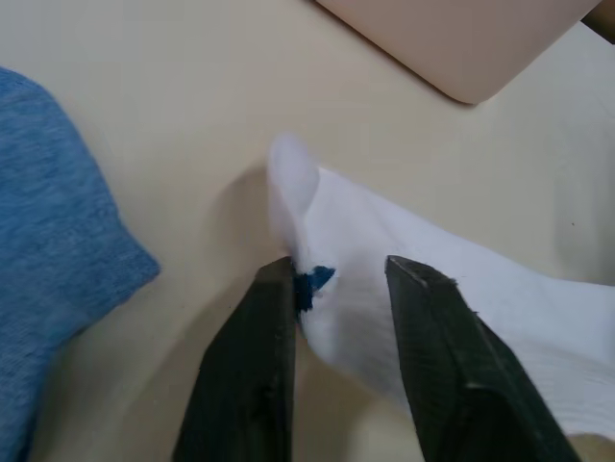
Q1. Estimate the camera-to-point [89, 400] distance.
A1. 0.081 m

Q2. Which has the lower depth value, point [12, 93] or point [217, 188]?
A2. point [12, 93]

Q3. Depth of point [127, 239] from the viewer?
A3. 0.097 m

